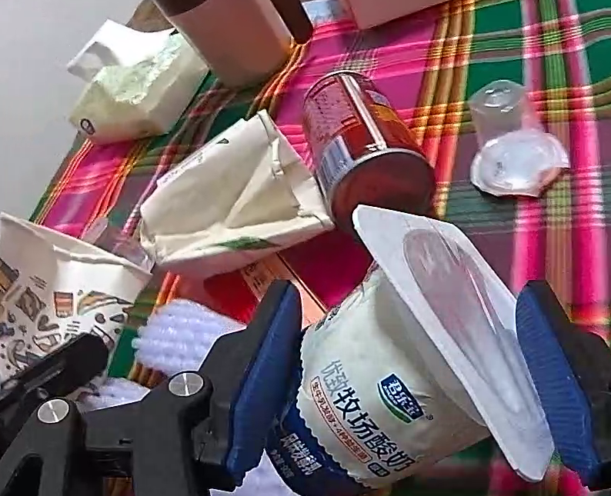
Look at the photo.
[INFO] camera-to-point [74, 119] distance: 17.2 inches
[INFO] viewer distance to point [410, 93]: 10.9 inches
[INFO] depth at point [265, 11]: 13.6 inches
[INFO] point [409, 313] z distance from camera: 3.8 inches
[INFO] closer to camera (point [4, 149] vs point [277, 51]): point [277, 51]
[INFO] point [96, 276] observed depth: 8.0 inches
[INFO] est. distance point [277, 51] to point [410, 93]: 5.7 inches
